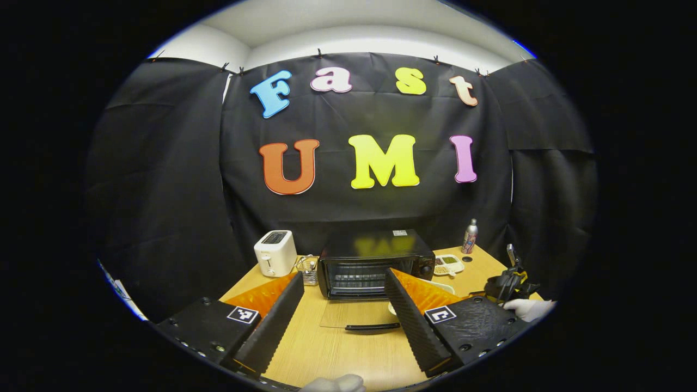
What is the distance between the camera and the surface at (485, 243) (centimeters)? Round it. Tell me briefly. Measured from the camera, the surface at (485, 243) is 83 centimeters away.
How far away does the surface at (273, 151) sit from the point where this was shot (centimeters)? Round it. Tell me briefly. The surface at (273, 151) appears at a camera distance of 79 centimeters.
Tell me the distance from the viewpoint to the surface at (205, 173). Use centimeters. Round it. Tell me briefly. Looking through the camera, the surface at (205, 173) is about 64 centimeters away.
